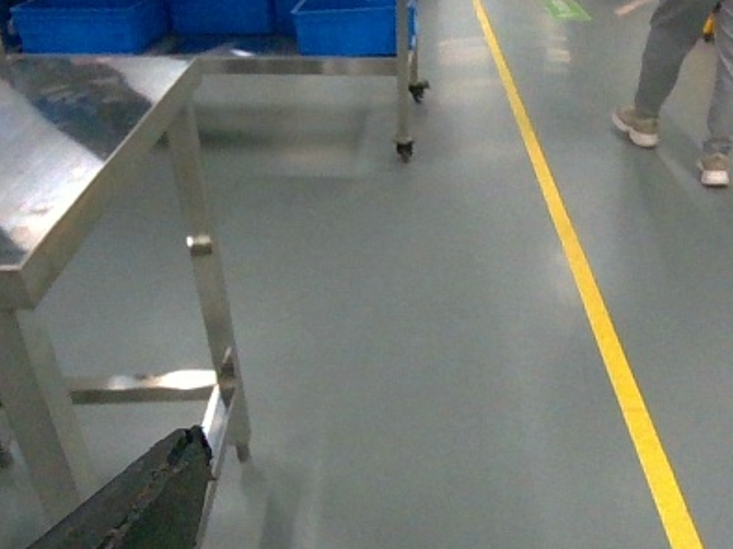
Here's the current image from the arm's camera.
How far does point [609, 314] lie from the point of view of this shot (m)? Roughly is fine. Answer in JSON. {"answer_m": 1.9}
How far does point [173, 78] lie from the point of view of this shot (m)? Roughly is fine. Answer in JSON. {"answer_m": 1.0}
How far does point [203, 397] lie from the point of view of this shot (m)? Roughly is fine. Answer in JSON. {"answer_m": 1.4}
